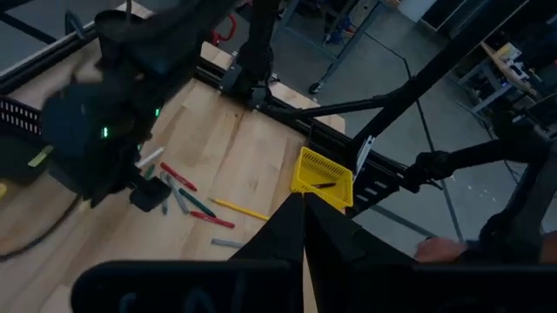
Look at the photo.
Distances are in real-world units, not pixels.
Judging from the image, how far is pixel x=224, y=40 from pixel x=297, y=140? Tell me briefly.
The distance from pixel x=224, y=40 to pixel x=297, y=140 is 1.88 m.

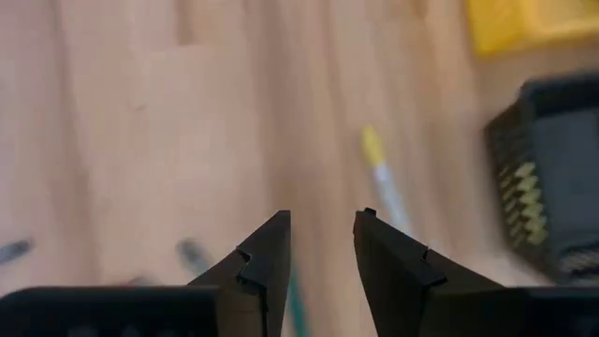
Judging from the image, how far is pixel x=234, y=32 from pixel x=223, y=158? Tell me briefly.
The distance from pixel x=234, y=32 to pixel x=223, y=158 is 0.08 m.

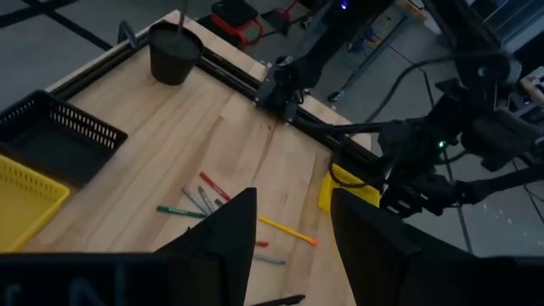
Judging from the image, how far is pixel x=286, y=37 from pixel x=15, y=90? Tell me briefly.
The distance from pixel x=286, y=37 to pixel x=15, y=90 is 2.30 m.

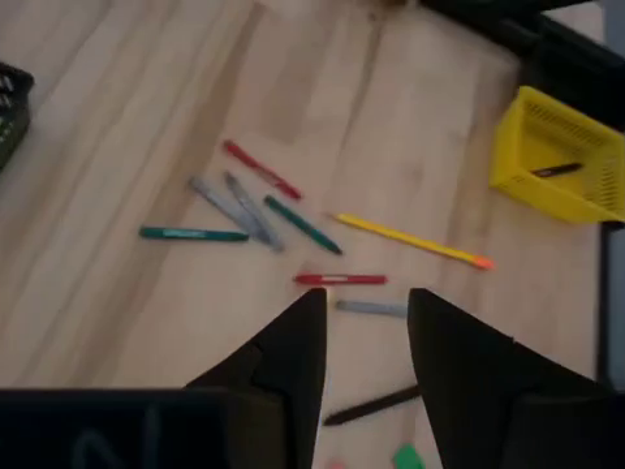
Judging from the image, how far is pixel x=383, y=86 from pixel x=319, y=331? Tell me briefly.
The distance from pixel x=383, y=86 to pixel x=319, y=331 is 0.44 m.

